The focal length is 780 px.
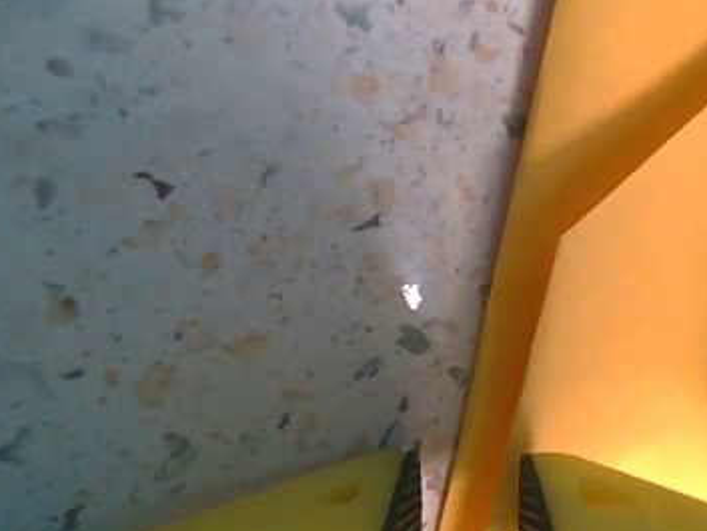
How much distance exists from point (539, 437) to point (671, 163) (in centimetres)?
3.6

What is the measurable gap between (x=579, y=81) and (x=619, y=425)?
44mm

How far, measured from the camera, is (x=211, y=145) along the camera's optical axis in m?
0.07

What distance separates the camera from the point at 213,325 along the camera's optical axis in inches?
2.99

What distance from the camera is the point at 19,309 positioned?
2.65 inches

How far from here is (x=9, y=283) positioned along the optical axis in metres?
0.07

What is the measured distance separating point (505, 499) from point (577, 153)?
46mm

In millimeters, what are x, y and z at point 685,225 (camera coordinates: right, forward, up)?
(39, 88, 5)

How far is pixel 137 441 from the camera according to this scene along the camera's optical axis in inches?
3.04

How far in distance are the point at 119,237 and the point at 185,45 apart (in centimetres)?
1.7

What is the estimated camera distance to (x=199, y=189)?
70 mm

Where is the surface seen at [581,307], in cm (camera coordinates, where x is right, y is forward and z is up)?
(2.6, 8.6, -0.5)

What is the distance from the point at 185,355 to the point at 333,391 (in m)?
0.02

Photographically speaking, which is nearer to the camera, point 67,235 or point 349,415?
point 67,235

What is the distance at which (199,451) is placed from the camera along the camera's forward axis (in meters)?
0.08

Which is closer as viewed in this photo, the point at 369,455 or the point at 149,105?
the point at 149,105

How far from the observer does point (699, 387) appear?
0.10 m

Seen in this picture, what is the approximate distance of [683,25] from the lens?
0.08 meters

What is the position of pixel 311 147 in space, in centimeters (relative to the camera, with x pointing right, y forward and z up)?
(-0.4, 7.3, 1.1)

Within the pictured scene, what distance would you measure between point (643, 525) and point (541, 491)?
11 mm
